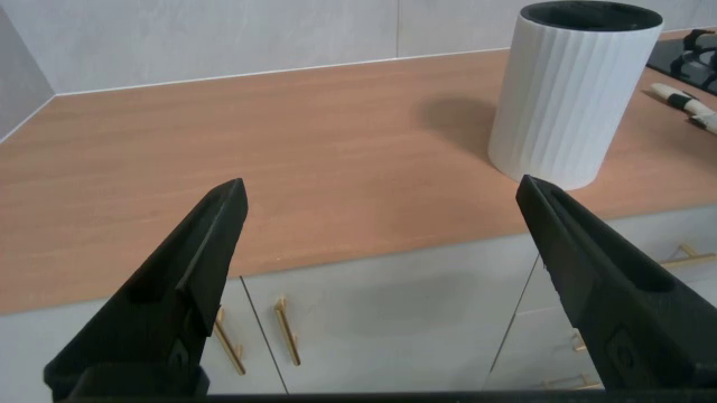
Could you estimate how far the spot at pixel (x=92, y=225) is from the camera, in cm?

45.0 centimetres

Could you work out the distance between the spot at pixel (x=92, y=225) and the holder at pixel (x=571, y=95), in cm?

58.8 centimetres

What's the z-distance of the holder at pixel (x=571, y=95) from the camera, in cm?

39.2 centimetres

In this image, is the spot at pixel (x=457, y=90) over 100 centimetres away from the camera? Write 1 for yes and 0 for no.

0

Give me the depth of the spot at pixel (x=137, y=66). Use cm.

78.5 centimetres

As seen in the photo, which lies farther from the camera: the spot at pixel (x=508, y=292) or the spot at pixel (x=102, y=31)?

The spot at pixel (x=102, y=31)

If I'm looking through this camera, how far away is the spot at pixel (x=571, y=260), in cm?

9.6 centimetres

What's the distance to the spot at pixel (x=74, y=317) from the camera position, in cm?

37.6 centimetres

